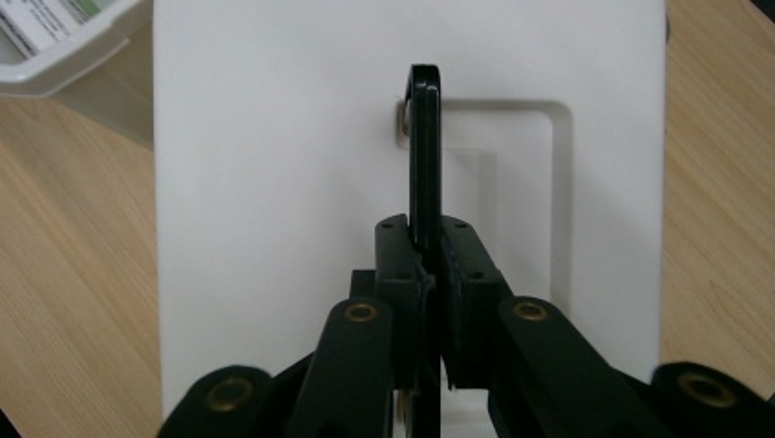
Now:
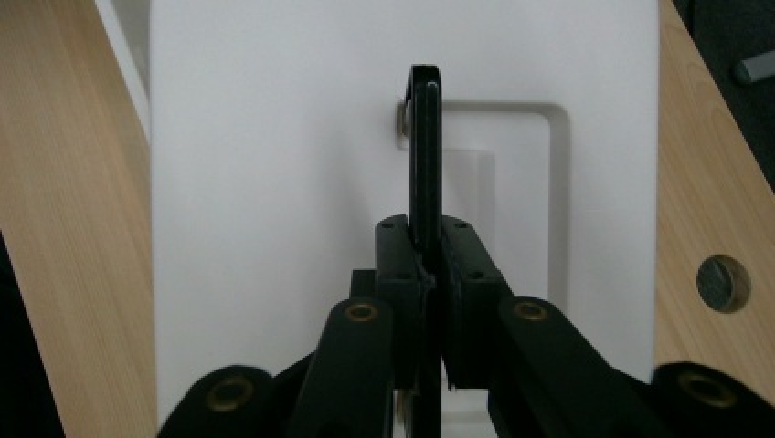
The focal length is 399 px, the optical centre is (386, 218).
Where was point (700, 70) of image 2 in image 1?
out of view
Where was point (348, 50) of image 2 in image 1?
out of view
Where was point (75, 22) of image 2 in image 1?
out of view
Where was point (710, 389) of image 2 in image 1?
on the gripper
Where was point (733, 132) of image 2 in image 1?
out of view
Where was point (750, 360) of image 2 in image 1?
[689, 90]
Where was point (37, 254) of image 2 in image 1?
out of view
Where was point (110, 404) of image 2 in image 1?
[25, 338]
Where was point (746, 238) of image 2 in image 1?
out of view
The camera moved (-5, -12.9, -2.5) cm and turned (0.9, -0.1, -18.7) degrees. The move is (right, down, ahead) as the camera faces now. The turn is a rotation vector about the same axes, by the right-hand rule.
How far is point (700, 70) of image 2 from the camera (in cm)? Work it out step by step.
In image 1: out of view, so can't triangulate
Depth ≈ 35.7 cm
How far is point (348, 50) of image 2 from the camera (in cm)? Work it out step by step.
In image 1: out of view, so can't triangulate
Depth ≈ 13.7 cm
